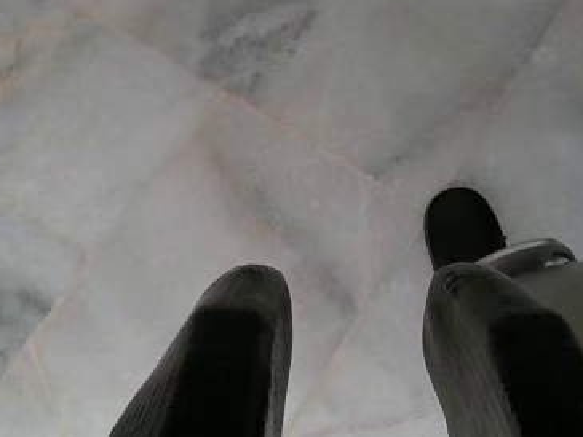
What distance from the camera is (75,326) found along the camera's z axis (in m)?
0.736

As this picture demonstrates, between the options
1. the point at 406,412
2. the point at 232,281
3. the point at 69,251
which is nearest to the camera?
the point at 232,281

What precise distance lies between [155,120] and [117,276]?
177 mm

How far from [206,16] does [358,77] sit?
0.579ft

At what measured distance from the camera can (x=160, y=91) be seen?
71.0 centimetres

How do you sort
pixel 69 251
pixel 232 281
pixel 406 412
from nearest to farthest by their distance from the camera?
pixel 232 281
pixel 406 412
pixel 69 251

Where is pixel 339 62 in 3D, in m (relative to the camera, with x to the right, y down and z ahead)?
(0.049, -0.159, 0.669)

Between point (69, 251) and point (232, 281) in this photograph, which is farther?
point (69, 251)

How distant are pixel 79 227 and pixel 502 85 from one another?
47.7 centimetres

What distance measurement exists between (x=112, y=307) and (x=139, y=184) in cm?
14.1

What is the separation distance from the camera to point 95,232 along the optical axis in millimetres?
729

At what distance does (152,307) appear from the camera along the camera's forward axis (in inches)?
28.12

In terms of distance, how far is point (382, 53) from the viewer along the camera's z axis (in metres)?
0.660

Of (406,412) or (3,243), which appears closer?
(406,412)

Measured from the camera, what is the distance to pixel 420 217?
65.0cm

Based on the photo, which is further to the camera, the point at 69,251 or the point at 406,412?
the point at 69,251

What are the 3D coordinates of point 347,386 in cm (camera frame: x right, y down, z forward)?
(5.8, 17.5, 66.5)

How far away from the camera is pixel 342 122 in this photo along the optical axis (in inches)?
26.29

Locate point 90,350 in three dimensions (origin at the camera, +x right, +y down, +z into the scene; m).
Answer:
(-0.226, 0.149, 0.732)

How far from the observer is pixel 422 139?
651 millimetres

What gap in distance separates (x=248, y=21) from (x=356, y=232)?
0.818 ft

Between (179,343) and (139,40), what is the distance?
2.273 ft

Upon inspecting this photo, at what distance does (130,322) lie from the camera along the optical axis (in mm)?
721
